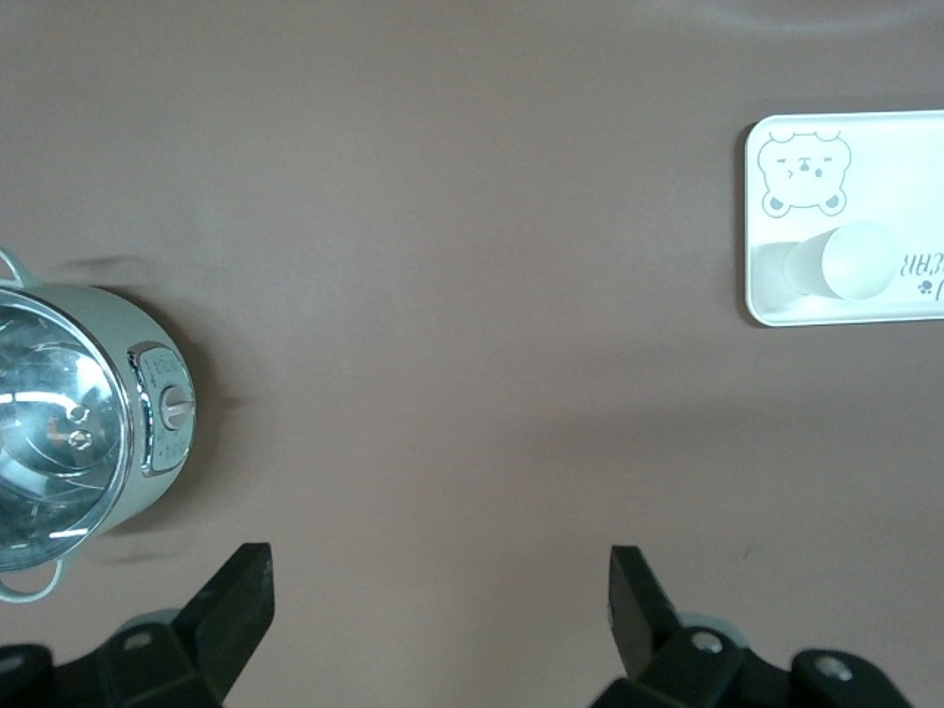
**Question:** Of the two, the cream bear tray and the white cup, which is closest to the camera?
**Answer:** the white cup

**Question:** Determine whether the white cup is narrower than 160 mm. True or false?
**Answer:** true

